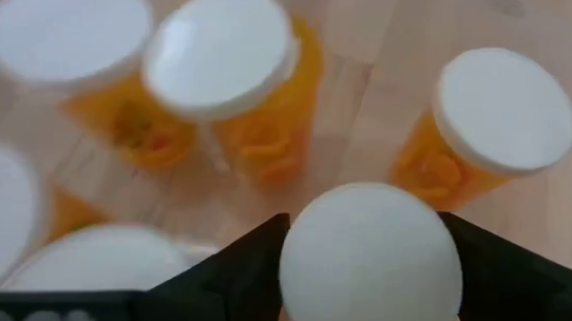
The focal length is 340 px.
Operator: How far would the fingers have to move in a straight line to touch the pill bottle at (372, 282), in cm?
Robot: I'd put it at 3.0 centimetres.
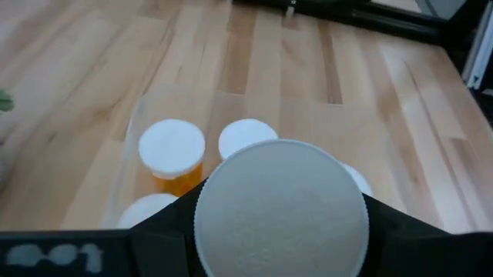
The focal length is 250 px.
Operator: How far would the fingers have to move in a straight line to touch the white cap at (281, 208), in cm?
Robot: I'd put it at 4.3 centimetres.
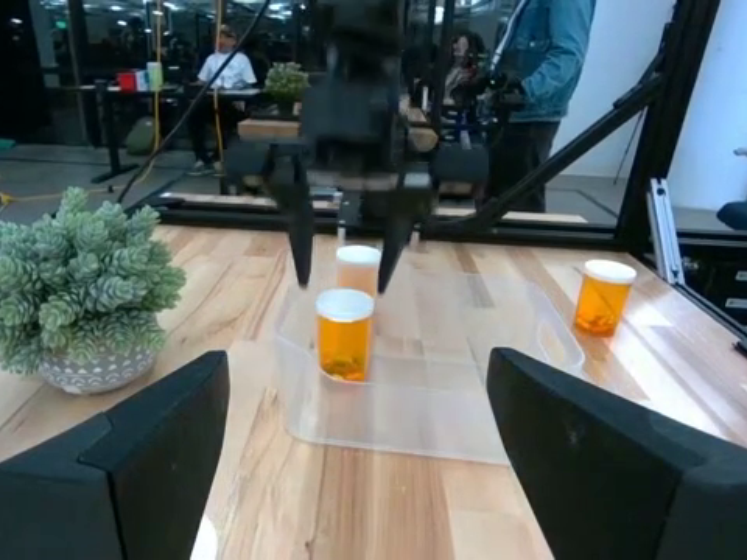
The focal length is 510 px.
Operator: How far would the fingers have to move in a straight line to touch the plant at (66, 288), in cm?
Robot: I'd put it at 29.2 centimetres.
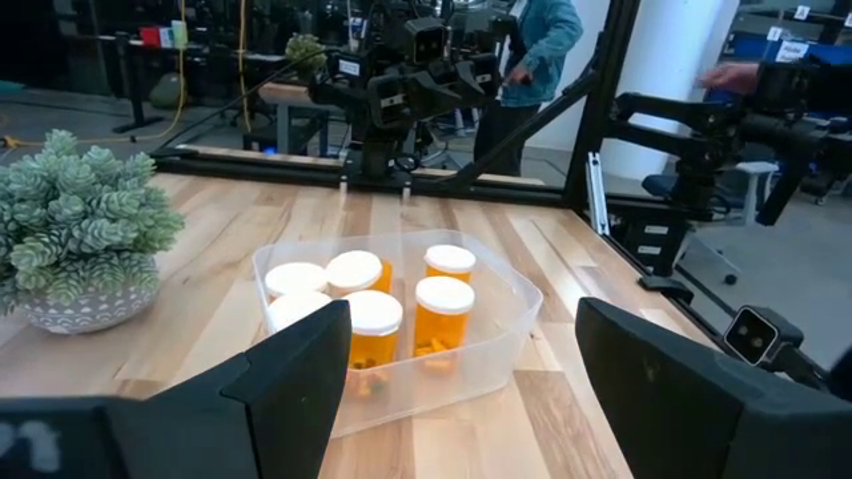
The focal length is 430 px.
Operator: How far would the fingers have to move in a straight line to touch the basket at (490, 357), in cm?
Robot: I'd put it at 22.8 centimetres.
